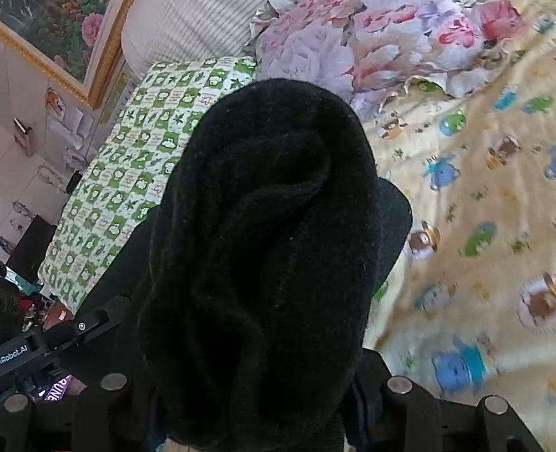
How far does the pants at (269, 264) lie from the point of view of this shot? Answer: Around 0.08 metres.
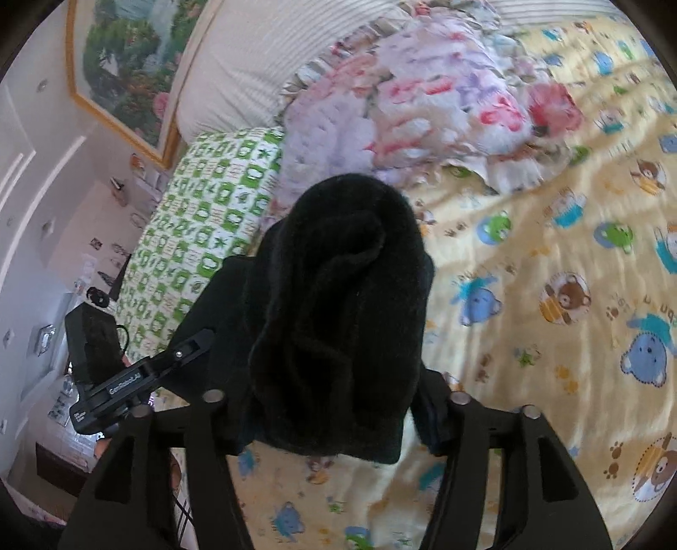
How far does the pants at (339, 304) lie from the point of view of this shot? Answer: Around 0.08 metres.
